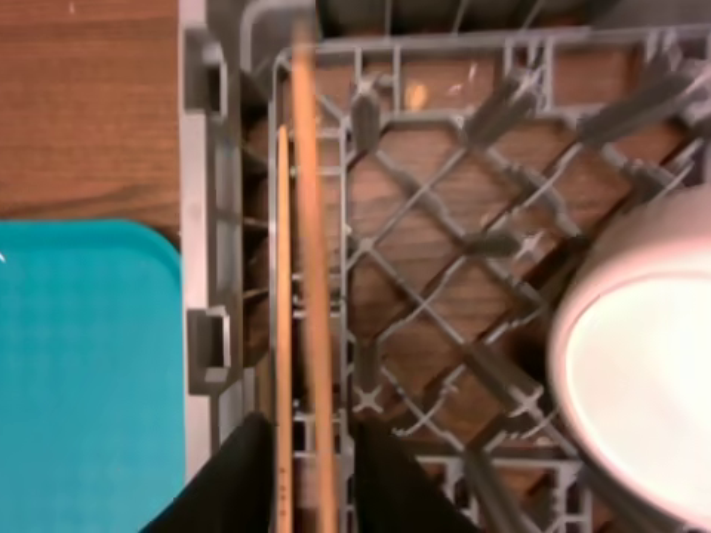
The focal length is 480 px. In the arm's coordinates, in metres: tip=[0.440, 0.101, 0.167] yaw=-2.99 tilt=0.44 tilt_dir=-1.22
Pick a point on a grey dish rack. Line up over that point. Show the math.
Grey dish rack: at (436, 296)
Going straight down, the gripper lands at: (340, 334)
Error right in the picture ≈ 0.049 m
Error up in the picture ≈ 0.019 m
Picture right, in the arm's axes = (cos(yaw), sin(yaw)) = (cos(-2.99), sin(-2.99)) = (-0.989, -0.151)
Picture up, in the arm's axes = (-sin(yaw), cos(yaw)) = (0.151, -0.989)
Move = error right × picture right + error up × picture up = 0.049 × (-0.989, -0.151) + 0.019 × (0.151, -0.989) = (-0.046, -0.026) m
Goal = tip + move = (0.440, 0.101) + (-0.046, -0.026) = (0.394, 0.075) m
Distance to move = √((-0.046)² + (-0.026)²) = 0.053 m
Lined up before the move (within 0.02 m)? 0.053 ≥ 0.02, so no
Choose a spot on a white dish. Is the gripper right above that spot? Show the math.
White dish: at (686, 369)
Going straight down, the gripper lands at: (340, 334)
Error right in the picture ≈ 0.110 m
Error up in the picture ≈ 0.003 m
Picture right, in the arm's axes = (cos(yaw), sin(yaw)) = (cos(-2.99), sin(-2.99)) = (-0.989, -0.151)
Picture up, in the arm's axes = (-sin(yaw), cos(yaw)) = (0.151, -0.989)
Move = error right × picture right + error up × picture up = 0.110 × (-0.989, -0.151) + 0.003 × (0.151, -0.989) = (-0.108, -0.020) m
Goal = tip + move = (0.440, 0.101) + (-0.108, -0.020) = (0.332, 0.081) m
Distance to move = √((-0.108)² + (-0.020)²) = 0.110 m
Lined up (within 0.02 m)? 0.110 ≥ 0.02, so no
